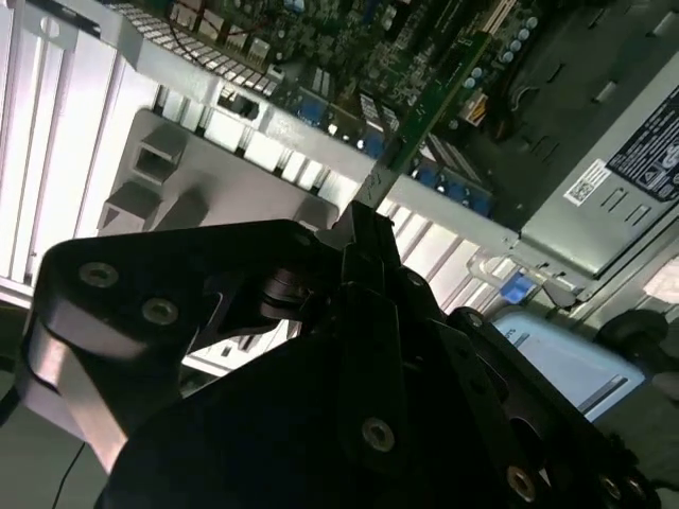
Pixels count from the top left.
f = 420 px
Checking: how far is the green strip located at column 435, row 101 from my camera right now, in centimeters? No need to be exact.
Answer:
17 cm
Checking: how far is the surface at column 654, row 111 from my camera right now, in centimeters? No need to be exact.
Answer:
21 cm
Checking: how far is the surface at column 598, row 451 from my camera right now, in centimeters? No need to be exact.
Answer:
9 cm
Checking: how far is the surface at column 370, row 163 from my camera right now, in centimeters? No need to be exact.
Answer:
22 cm
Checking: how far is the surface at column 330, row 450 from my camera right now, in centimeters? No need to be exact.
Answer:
7 cm
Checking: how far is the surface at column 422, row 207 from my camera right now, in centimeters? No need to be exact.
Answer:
23 cm
